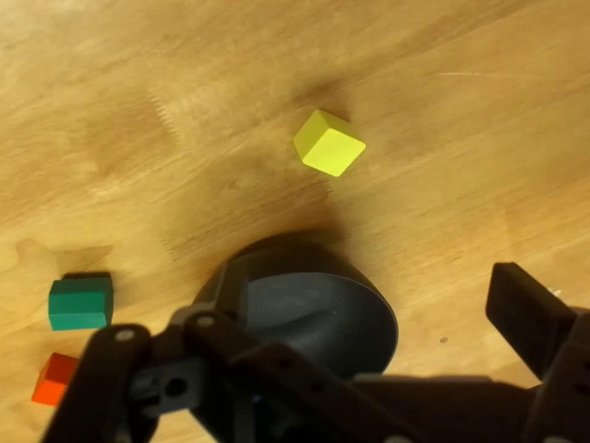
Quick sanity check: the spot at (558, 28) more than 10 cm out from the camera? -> Yep
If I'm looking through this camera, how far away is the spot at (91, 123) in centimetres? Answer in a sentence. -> Measured from the camera, the spot at (91, 123) is 28.4 cm away.
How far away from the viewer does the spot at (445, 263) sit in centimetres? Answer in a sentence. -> The spot at (445, 263) sits 41.3 cm from the camera.
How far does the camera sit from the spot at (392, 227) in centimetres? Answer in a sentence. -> The distance between the lens and the spot at (392, 227) is 37.8 cm.
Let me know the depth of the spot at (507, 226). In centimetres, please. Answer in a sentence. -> The depth at the spot at (507, 226) is 40.1 cm.
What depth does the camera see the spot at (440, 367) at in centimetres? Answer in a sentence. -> In this image, the depth of the spot at (440, 367) is roughly 50.7 cm.
